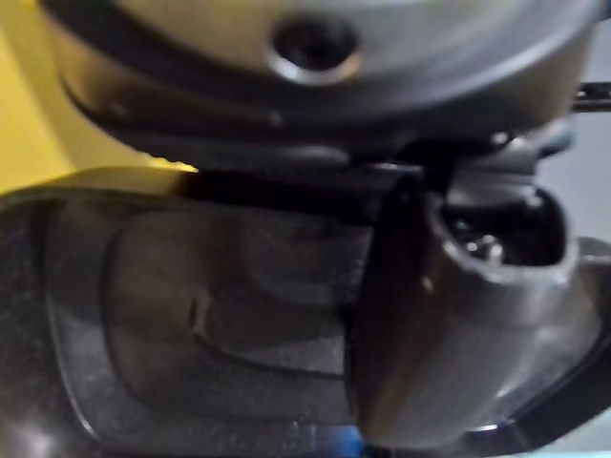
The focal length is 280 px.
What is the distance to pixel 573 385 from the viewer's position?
0.145 m

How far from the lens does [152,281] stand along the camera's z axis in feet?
0.349

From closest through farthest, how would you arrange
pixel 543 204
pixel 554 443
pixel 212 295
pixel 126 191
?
pixel 543 204
pixel 126 191
pixel 212 295
pixel 554 443

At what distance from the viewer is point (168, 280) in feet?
0.345

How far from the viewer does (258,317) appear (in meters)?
0.112

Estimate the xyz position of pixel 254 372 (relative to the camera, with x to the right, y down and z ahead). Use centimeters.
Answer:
(-2.9, 5.7, 12.8)

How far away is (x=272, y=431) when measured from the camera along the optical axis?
149 millimetres

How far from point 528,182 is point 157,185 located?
9.0 centimetres

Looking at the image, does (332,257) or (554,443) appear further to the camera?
(554,443)

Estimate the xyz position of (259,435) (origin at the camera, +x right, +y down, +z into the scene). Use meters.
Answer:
(-0.031, 0.099, 0.150)

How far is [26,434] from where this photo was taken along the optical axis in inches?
4.51

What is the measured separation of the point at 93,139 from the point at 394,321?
17.8 cm

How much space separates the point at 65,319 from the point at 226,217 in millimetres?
88

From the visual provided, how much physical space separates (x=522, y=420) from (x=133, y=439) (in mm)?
204

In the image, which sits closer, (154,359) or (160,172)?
(160,172)

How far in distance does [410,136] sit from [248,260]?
6.7 centimetres

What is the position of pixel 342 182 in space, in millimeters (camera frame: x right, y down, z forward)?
(7, -17, 79)

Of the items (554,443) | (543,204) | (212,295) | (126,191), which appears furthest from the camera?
(554,443)

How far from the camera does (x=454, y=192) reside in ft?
0.169

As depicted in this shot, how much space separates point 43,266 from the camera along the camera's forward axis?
103mm

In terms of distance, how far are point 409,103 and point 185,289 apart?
9.7cm

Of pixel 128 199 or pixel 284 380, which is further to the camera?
pixel 284 380

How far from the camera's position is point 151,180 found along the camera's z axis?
8.4 cm
